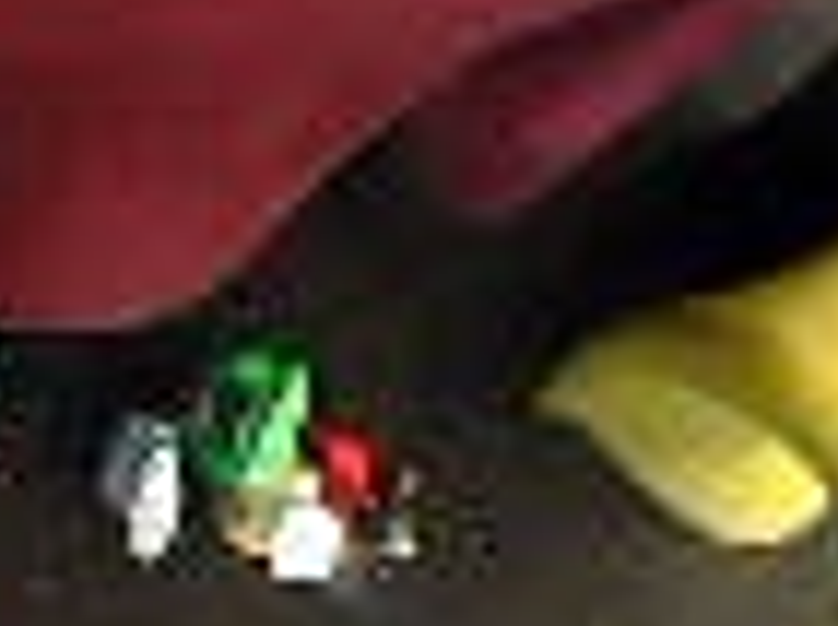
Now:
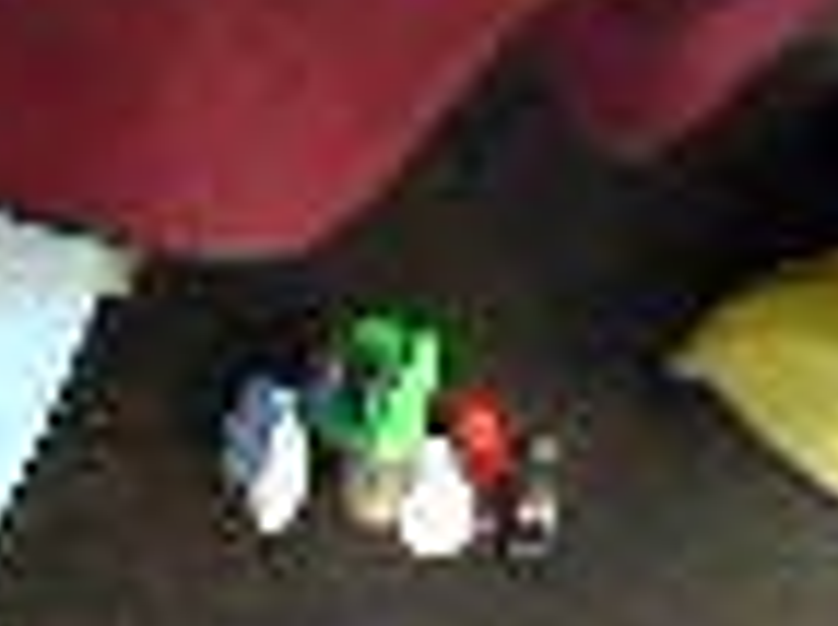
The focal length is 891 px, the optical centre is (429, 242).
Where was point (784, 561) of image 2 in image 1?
[642, 589]
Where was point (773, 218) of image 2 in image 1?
[628, 268]
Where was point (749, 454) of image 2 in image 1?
[608, 488]
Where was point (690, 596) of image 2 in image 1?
[553, 622]
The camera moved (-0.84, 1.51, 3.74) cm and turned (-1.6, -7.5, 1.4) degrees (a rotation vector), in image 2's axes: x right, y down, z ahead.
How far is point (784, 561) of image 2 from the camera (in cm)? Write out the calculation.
Same point in image 1: (642, 589)
Lens distortion: too large to triangulate
Estimated depth ≈ 98.7 cm
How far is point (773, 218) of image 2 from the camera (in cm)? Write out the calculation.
Same point in image 1: (628, 268)
Lens distortion: too large to triangulate
Estimated depth ≈ 102.1 cm
